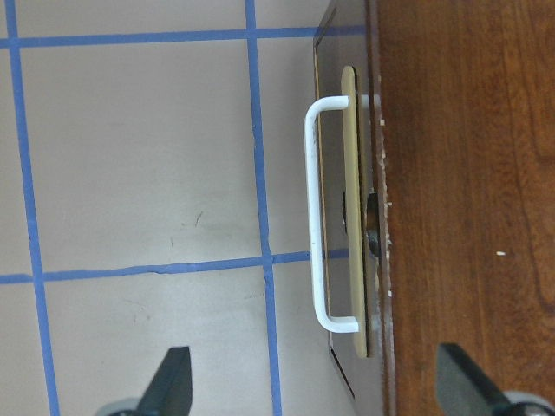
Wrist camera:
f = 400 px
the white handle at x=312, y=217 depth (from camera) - 0.300 meters
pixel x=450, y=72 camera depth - 0.223 meters
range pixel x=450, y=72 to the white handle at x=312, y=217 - 0.133 meters
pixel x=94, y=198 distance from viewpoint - 0.423 meters
